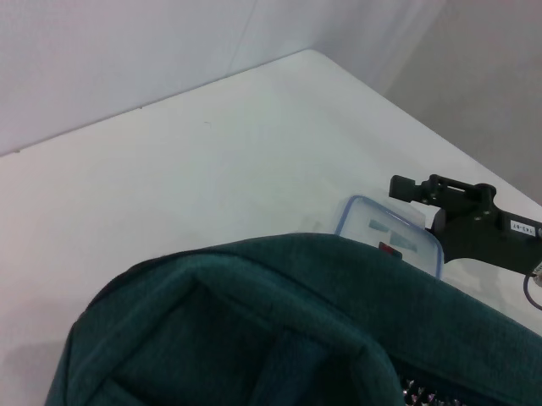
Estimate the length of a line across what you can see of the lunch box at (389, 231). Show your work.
True span ≈ 11.6 cm
Edge pixels: (342, 211), (443, 255)
Apparent span = sqrt((443 - 342)^2 + (255 - 211)^2) = 110 px
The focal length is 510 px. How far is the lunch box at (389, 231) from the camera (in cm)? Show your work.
Distance from the camera = focal length * true span / apparent span = 510 * 11.6 / 110 = 53.8 cm
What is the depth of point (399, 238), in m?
0.532
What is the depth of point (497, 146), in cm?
161.5
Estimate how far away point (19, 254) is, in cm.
33.4
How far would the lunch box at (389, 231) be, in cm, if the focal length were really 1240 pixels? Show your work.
Distance from the camera = focal length * true span / apparent span = 1240 * 11.6 / 110 = 130.8 cm
